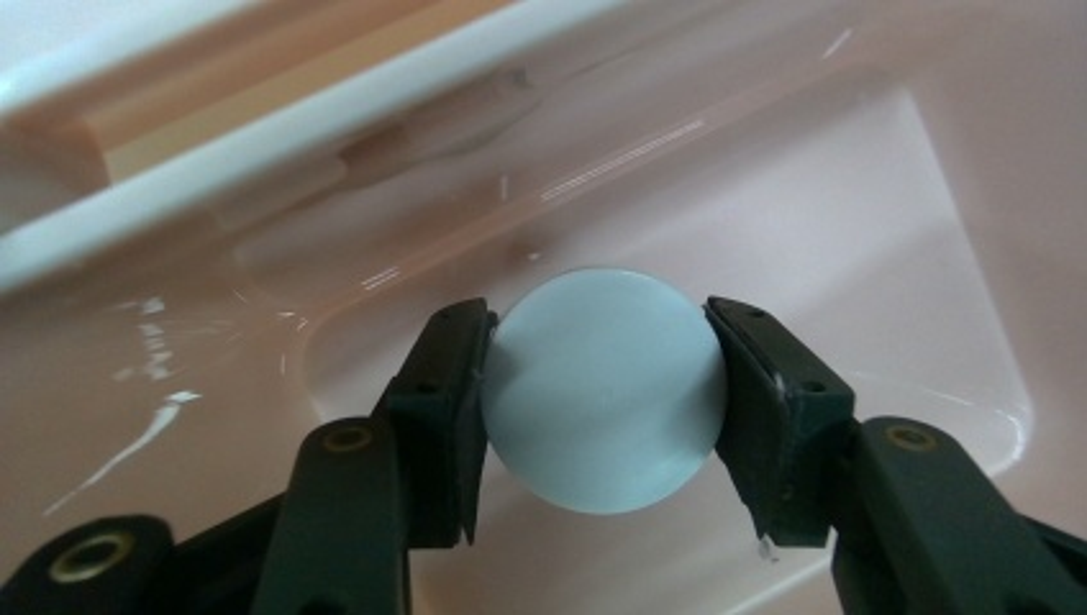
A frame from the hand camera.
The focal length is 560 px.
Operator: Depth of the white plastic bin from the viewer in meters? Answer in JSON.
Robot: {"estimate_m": 0.159}
